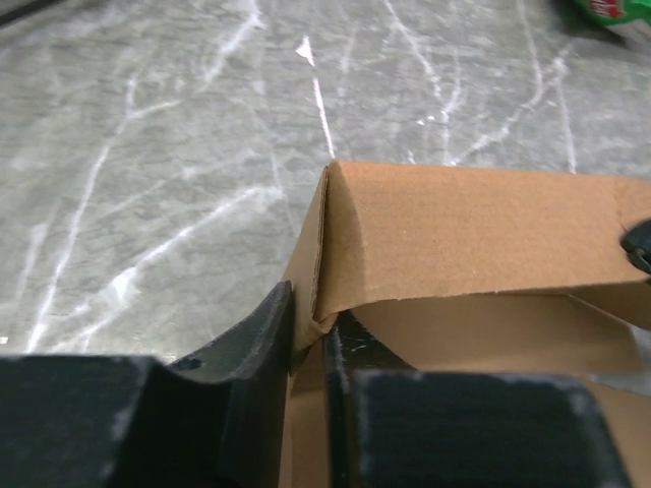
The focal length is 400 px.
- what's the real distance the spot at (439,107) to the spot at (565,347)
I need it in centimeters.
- roughly 17.3 centimeters
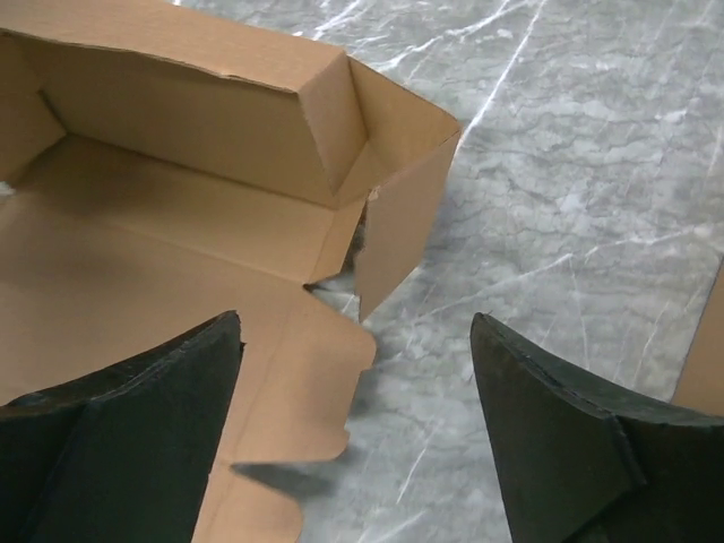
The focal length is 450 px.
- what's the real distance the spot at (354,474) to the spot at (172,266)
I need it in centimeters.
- roughly 14.8 centimeters
